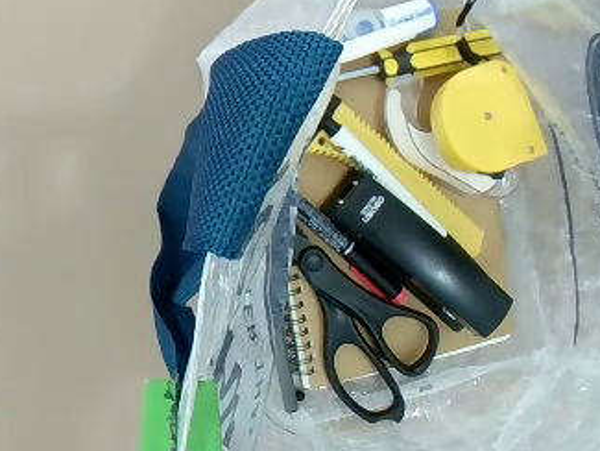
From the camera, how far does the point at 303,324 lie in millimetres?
371

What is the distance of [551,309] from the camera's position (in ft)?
1.292

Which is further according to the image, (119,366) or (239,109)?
(119,366)

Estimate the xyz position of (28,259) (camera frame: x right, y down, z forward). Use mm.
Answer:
(-153, 18, 357)

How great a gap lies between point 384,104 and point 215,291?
27.3 cm

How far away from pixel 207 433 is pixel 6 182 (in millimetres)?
281

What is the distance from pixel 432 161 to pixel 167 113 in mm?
156

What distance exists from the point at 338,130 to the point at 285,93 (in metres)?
0.233

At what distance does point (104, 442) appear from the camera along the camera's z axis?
0.372 metres

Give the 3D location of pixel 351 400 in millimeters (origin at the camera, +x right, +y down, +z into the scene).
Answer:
(31, 97, 368)

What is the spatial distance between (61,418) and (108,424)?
2.8cm

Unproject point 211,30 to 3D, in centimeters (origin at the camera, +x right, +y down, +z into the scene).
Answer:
(-4.9, -11.5, 38.2)

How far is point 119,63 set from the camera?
368 mm

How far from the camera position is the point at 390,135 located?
38.3 centimetres

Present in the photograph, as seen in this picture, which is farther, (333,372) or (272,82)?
(333,372)

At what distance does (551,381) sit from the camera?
376 millimetres

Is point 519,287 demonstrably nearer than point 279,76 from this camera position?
No

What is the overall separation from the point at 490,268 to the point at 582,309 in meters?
0.064

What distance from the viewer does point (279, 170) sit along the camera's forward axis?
0.430ft

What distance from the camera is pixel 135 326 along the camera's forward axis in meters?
0.375

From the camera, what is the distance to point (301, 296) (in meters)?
0.366
